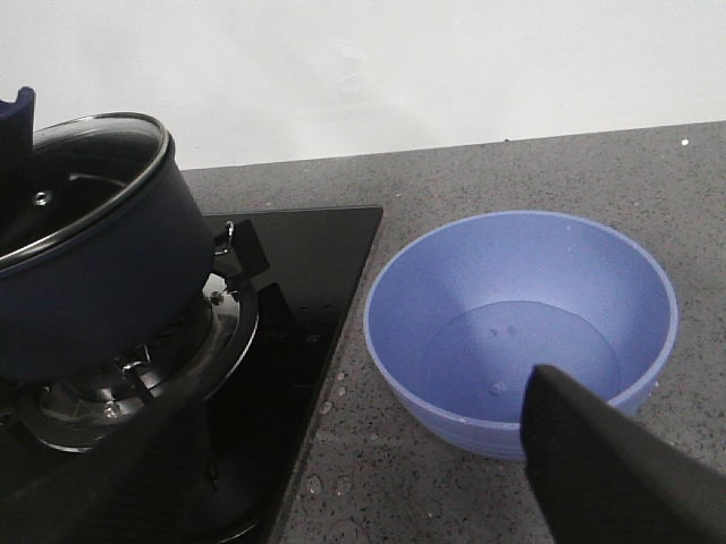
Is the surface at (524, 93) less than 0.2 meters out from the lens? Write 1 for yes and 0 for no.
Answer: 0
What depth would a depth sensor at the camera report for the surface at (339, 441) in meters? Number only.
Answer: 0.326
Which one is deeper in the image, the surface at (528, 390) or the surface at (601, 158)?
Answer: surface at (601, 158)
What's the camera depth reading for the surface at (210, 428) in meters? Number only.
Answer: 0.349
How far from the surface at (190, 430) is the surface at (339, 441) in meters? Number only.
Answer: 0.236
How far does the surface at (422, 179) lie from the point of view of this shot in meters? Number only.
Answer: 0.530
Roughly how far is the surface at (528, 390) from the surface at (210, 428) in the actual scene in meters? Number only.
Answer: 0.281
Check: the surface at (190, 430) nearer than 0.22 meters to camera? Write 1 for yes and 0 for no.
Answer: 1
